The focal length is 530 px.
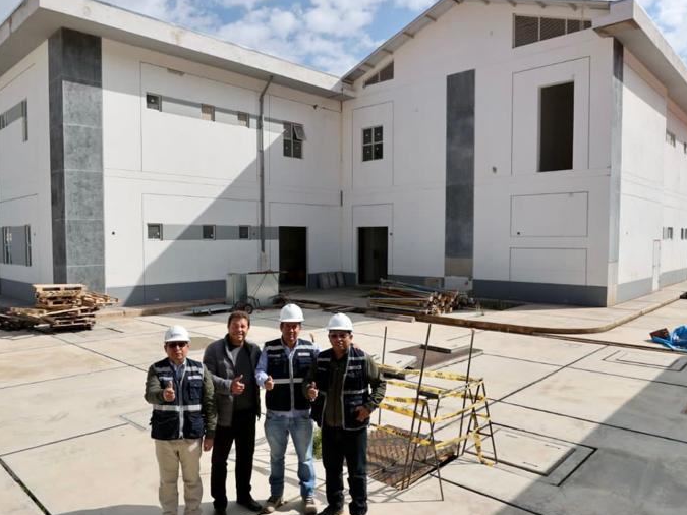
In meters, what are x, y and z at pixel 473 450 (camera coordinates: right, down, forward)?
(1.46, 2.18, 6.08)

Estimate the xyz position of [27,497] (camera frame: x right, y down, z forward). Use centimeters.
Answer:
(-291, 222, 466)

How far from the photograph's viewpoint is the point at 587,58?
17393mm

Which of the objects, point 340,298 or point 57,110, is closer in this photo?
point 57,110

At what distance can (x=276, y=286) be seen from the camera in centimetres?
1824

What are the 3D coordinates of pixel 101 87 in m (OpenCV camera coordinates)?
(-7.44, -5.23, 15.86)

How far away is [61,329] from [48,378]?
4.92 metres

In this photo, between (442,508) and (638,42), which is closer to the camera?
(442,508)

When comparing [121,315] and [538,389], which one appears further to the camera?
[121,315]

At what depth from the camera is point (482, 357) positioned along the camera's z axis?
35.3 feet

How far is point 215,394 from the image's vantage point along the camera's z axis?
169 inches

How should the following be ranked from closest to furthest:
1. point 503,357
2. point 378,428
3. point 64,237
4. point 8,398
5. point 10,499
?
point 10,499
point 378,428
point 8,398
point 503,357
point 64,237

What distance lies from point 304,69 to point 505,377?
15.9m

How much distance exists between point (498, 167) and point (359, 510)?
658 inches

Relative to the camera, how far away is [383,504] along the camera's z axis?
188 inches

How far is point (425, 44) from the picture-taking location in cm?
2108

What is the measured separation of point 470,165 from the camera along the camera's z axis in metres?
19.9

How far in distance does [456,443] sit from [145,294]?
1348cm

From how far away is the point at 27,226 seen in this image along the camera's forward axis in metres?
17.1

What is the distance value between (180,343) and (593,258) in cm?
1620

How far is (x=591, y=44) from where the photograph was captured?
17312 millimetres

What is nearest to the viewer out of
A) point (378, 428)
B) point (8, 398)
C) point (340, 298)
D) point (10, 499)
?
point (10, 499)

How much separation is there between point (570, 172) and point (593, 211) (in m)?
1.47
